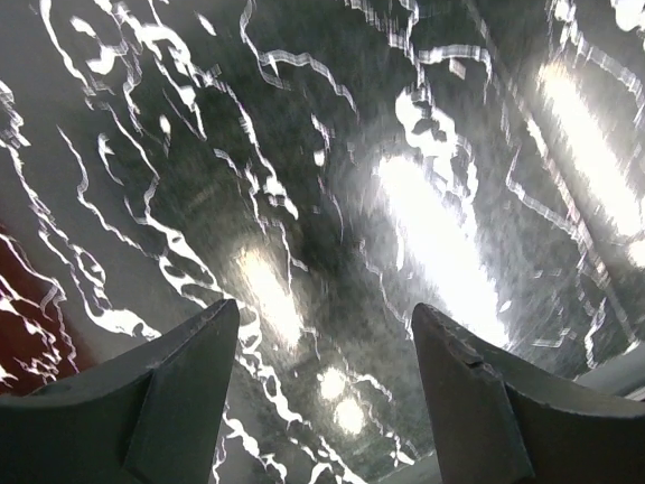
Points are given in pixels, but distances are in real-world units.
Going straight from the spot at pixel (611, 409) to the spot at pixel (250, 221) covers 218mm.
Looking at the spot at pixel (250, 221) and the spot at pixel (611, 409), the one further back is the spot at pixel (250, 221).
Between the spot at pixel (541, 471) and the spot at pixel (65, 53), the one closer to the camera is the spot at pixel (541, 471).
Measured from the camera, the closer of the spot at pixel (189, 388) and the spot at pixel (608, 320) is the spot at pixel (189, 388).
